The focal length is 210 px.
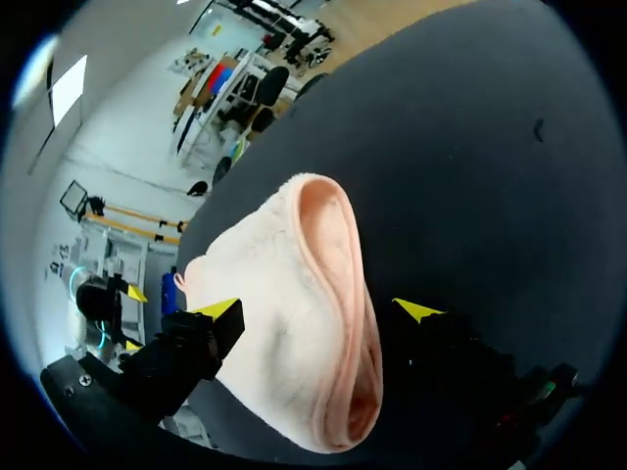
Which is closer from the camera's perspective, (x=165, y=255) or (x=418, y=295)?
(x=418, y=295)

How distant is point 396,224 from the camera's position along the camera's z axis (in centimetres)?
12.7

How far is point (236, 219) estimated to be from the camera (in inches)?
11.84

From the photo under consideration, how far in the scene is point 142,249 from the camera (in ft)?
4.748

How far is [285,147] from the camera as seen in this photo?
24.4 cm

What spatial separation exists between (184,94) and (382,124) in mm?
2774

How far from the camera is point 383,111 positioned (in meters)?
0.148

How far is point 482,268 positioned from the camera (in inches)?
3.28

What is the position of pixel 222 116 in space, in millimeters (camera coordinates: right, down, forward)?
(-1260, -1549, 2195)

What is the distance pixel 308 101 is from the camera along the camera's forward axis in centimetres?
23.5

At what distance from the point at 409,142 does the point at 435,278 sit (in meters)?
0.095

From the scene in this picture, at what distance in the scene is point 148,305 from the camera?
144.9cm

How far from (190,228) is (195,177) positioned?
1947 millimetres

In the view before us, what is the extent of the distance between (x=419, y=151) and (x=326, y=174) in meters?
0.086

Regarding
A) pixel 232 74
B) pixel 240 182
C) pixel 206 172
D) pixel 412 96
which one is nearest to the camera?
pixel 412 96

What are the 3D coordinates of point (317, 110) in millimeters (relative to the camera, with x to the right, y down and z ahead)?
(-1, -146, 214)

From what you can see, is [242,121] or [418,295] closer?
[418,295]
